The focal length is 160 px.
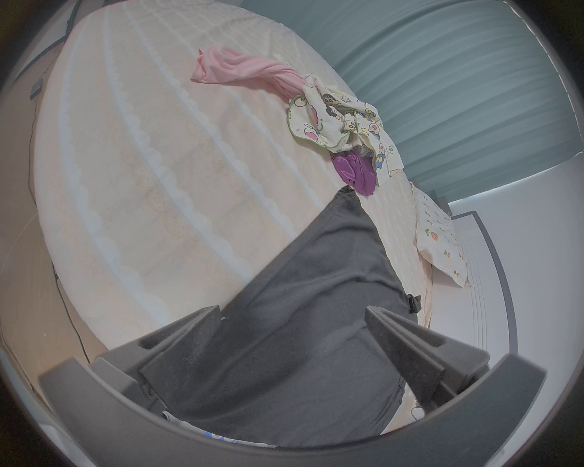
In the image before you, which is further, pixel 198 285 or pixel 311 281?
pixel 311 281

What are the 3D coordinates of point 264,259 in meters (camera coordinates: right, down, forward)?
(-0.029, 0.027, 0.165)

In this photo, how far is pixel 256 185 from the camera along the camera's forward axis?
18.1 cm

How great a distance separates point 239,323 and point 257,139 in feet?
0.734

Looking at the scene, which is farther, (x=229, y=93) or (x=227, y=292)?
(x=229, y=93)

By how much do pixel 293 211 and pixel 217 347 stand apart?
0.173m

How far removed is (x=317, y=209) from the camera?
236mm

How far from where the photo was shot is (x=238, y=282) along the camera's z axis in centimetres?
14.2

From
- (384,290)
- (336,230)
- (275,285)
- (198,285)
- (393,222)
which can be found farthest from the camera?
(393,222)

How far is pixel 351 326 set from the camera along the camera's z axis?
0.718 ft

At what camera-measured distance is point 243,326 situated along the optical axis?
128mm

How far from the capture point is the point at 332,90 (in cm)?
27.2

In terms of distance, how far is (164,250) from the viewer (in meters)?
0.109

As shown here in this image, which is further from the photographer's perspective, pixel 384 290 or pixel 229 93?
pixel 384 290

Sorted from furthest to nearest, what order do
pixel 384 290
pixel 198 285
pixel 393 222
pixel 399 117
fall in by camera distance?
pixel 399 117 → pixel 393 222 → pixel 384 290 → pixel 198 285

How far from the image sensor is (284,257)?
178 millimetres

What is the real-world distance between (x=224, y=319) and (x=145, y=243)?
9.2 cm

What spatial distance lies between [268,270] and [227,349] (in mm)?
86

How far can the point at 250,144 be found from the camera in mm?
188

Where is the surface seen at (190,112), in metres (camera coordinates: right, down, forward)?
(-0.125, -0.151, 0.144)

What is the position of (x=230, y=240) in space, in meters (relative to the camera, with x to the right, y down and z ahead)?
(-0.060, 0.007, 0.148)

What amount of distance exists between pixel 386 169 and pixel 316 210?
0.221 m

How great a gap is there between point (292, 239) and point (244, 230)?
2.43 inches
